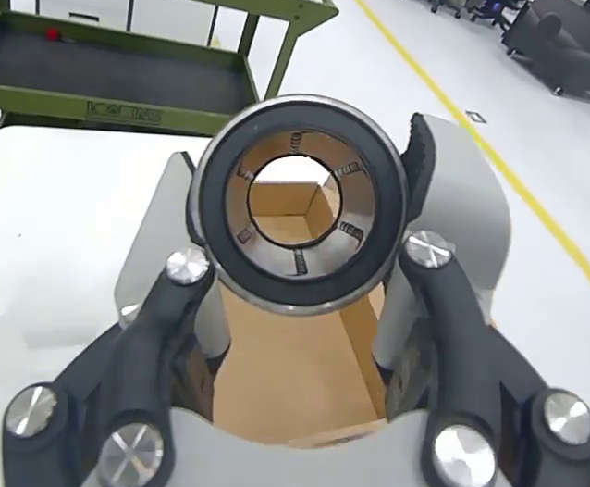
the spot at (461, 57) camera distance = 320.2 cm
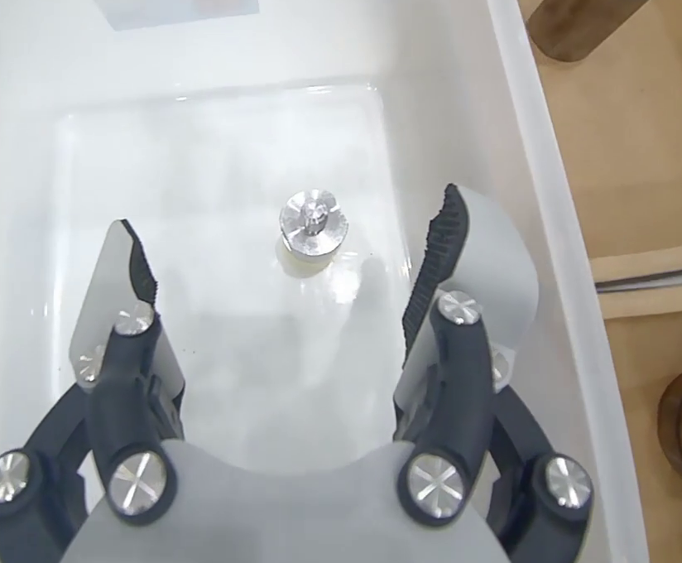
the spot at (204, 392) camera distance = 18.0 cm
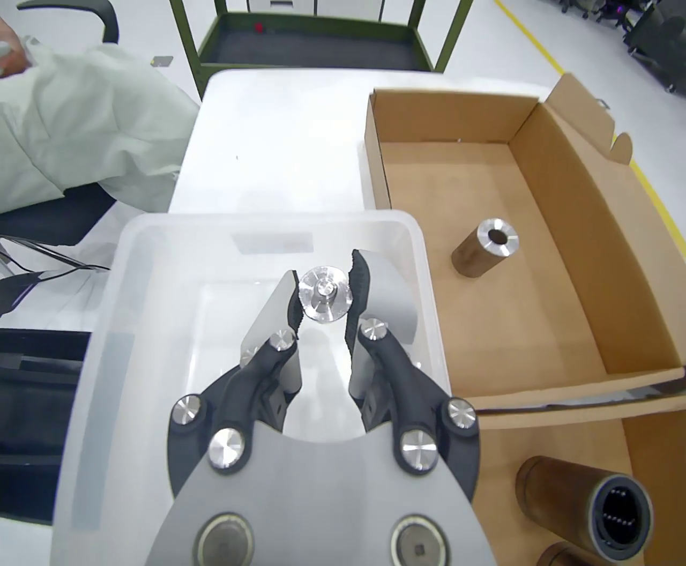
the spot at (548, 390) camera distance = 16.2 cm
